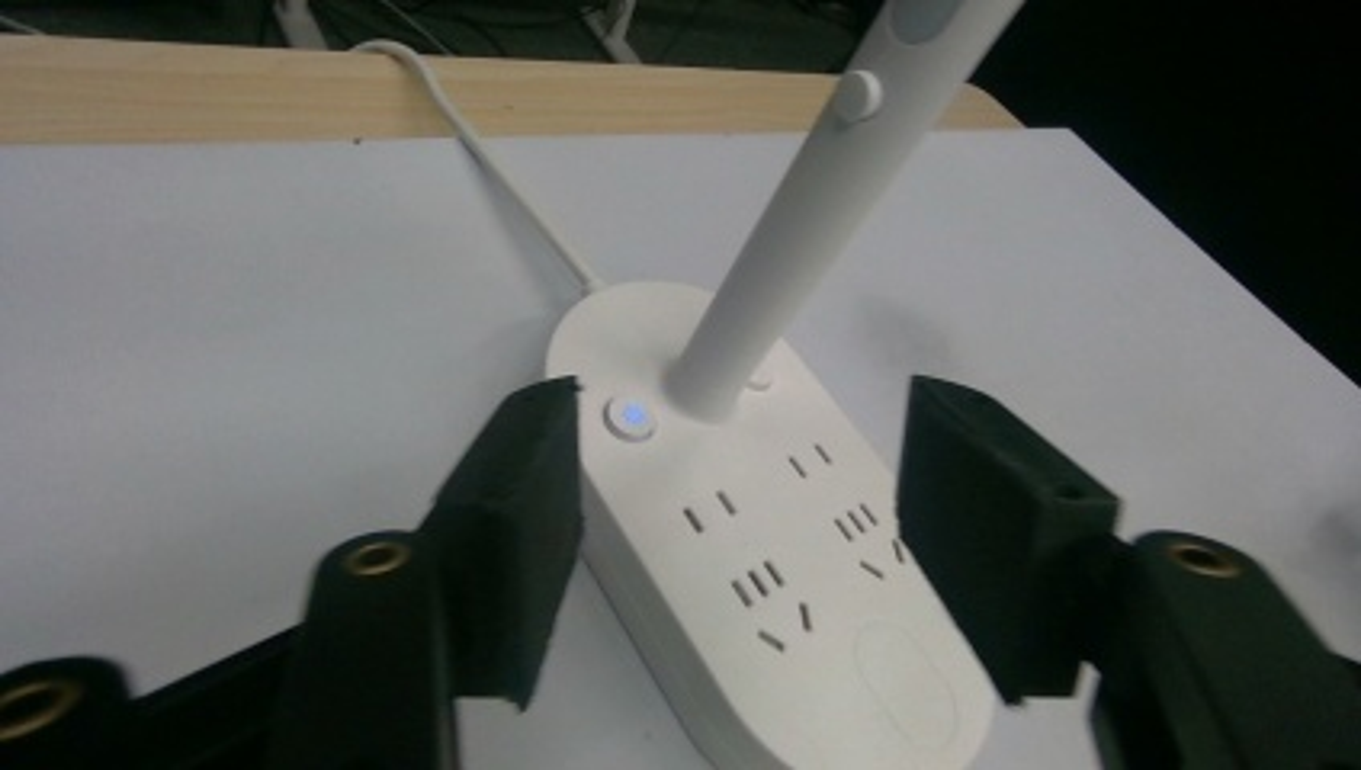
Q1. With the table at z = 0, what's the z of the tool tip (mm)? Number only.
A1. 113

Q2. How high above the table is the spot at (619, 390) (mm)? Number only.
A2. 31

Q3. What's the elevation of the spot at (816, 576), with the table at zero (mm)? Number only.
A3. 32

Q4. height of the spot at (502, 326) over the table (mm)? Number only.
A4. 0

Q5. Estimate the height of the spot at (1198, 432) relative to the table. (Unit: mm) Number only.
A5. 0

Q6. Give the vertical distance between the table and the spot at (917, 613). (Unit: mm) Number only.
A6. 32

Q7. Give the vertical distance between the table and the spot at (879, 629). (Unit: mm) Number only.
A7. 32

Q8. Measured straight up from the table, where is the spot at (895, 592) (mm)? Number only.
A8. 32

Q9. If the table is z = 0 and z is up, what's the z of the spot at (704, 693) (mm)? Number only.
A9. 24

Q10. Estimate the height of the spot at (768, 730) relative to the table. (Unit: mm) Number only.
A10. 32

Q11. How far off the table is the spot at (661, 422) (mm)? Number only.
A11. 32

